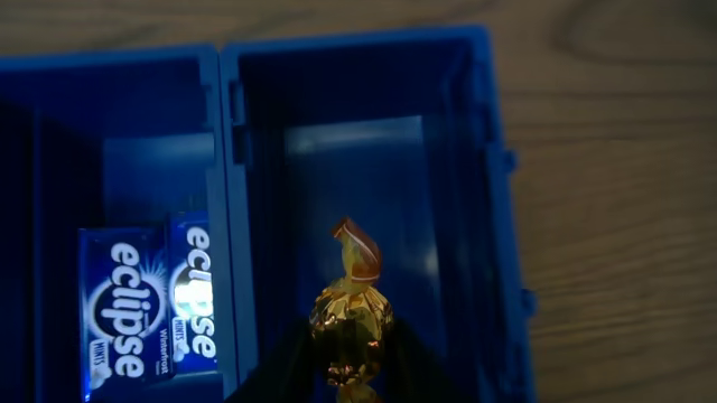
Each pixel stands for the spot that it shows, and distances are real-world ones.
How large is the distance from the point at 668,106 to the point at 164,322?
32.2 cm

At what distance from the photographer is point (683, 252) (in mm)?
223

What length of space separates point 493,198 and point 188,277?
14.4 centimetres

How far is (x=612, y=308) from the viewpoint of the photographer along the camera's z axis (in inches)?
8.51

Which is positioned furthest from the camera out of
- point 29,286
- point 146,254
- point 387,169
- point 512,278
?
point 387,169

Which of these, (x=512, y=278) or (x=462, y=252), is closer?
(x=512, y=278)

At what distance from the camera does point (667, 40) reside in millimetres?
238

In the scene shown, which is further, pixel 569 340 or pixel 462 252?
pixel 569 340

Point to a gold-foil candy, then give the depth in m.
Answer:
(350, 317), 0.080 m

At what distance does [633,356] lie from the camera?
214 mm

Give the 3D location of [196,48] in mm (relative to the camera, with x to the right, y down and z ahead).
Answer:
(-58, -57, 132)

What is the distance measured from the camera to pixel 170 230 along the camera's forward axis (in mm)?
181

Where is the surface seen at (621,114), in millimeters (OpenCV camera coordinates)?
(168, -57, 231)

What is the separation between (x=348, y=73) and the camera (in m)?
0.157

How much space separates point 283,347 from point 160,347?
137 millimetres

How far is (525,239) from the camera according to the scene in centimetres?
21.8

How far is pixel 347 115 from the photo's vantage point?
203 mm

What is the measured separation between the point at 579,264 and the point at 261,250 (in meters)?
0.187
